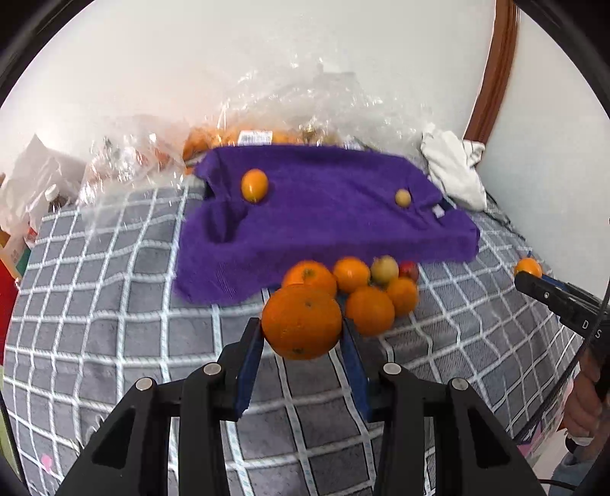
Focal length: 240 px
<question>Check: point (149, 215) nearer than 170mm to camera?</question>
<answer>no</answer>
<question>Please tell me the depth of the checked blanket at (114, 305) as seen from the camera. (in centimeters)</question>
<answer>Its depth is about 15.3cm.</answer>
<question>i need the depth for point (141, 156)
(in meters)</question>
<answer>The camera is 0.244m from point (141, 156).</answer>
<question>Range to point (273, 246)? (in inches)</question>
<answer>7.1in or so.</answer>
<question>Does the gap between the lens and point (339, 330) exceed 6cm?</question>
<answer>yes</answer>
